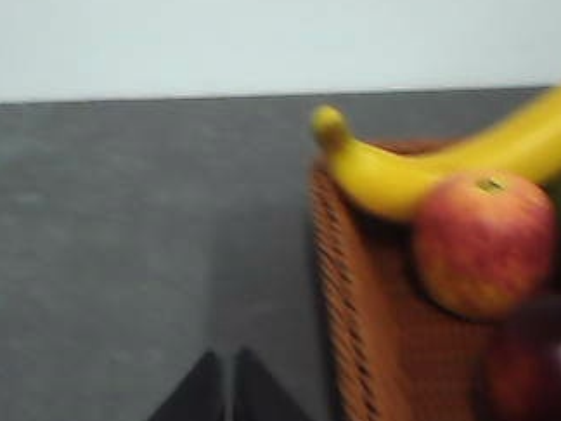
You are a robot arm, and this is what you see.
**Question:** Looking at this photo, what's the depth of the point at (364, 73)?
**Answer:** 0.753 m.

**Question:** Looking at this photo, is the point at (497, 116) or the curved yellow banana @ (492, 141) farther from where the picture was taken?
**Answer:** The point at (497, 116).

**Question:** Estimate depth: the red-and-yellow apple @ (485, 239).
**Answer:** 0.376 m.

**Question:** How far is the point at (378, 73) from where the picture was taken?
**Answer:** 0.754 m.

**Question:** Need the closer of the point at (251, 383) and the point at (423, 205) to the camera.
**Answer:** The point at (251, 383).

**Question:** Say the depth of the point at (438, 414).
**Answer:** 0.349 m.

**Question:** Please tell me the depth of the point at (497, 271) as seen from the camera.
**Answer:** 0.380 m.

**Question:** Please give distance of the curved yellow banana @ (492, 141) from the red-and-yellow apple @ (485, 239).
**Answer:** 0.092 m.

